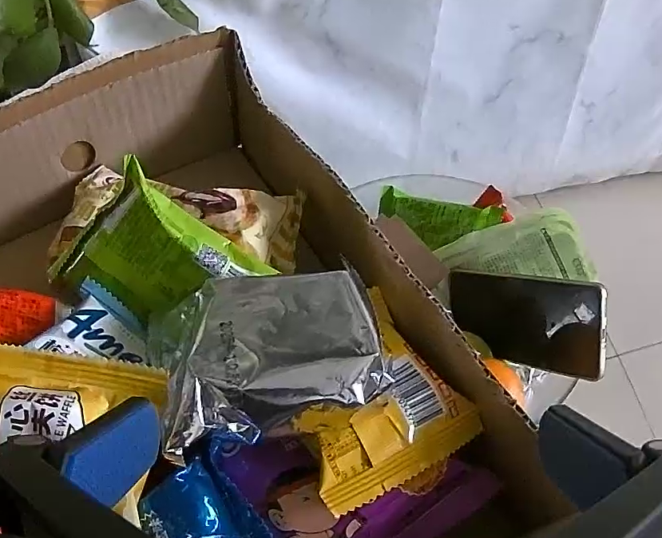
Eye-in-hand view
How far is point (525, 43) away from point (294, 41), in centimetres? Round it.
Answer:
22 centimetres
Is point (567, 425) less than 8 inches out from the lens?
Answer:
Yes
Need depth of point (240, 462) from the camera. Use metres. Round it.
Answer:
0.20 metres
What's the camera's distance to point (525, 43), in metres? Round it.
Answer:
0.53 metres
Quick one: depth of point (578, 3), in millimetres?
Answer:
495 millimetres
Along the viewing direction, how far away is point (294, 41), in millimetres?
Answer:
482 millimetres
